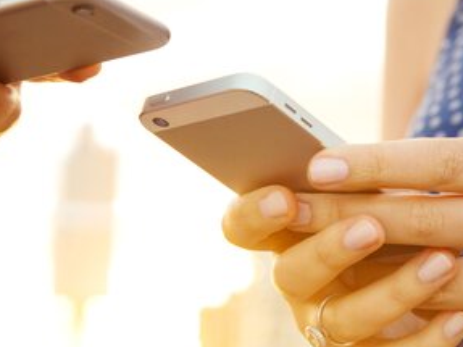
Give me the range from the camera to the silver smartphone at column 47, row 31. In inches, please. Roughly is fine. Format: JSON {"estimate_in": 18}
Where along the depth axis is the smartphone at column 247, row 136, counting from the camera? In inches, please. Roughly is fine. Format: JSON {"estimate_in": 19}
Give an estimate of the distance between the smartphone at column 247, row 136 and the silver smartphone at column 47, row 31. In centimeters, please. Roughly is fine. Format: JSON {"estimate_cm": 8}
